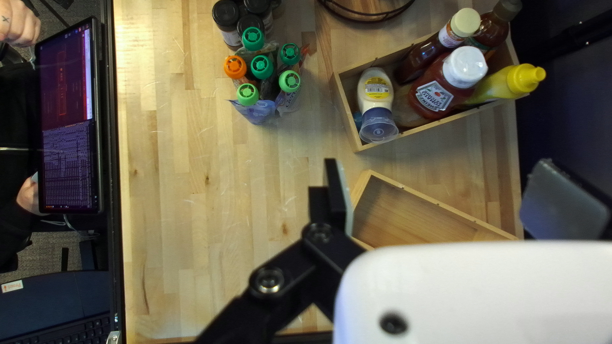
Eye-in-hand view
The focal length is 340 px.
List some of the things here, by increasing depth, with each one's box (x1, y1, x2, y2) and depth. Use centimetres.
ketchup bottle: [394, 8, 480, 84], 43.7 cm
ketchup bottle: [407, 46, 488, 120], 45.9 cm
yellow mustard bottle: [463, 63, 546, 105], 46.9 cm
orange capped spice bottle: [223, 55, 256, 89], 48.0 cm
green capped spice bottle: [251, 55, 278, 100], 48.2 cm
green capped spice bottle: [237, 83, 259, 106], 48.9 cm
green capped spice bottle: [275, 70, 301, 115], 49.3 cm
green capped spice bottle: [278, 43, 301, 75], 49.3 cm
ketchup bottle: [465, 0, 522, 60], 49.4 cm
black capped spice jar: [237, 13, 265, 38], 53.2 cm
black capped spice jar: [212, 0, 242, 51], 53.2 cm
mayonnaise bottle: [357, 67, 399, 144], 57.5 cm
wooden box: [330, 34, 519, 152], 62.7 cm
wooden box: [351, 170, 519, 248], 63.2 cm
laptop: [0, 2, 125, 344], 63.4 cm

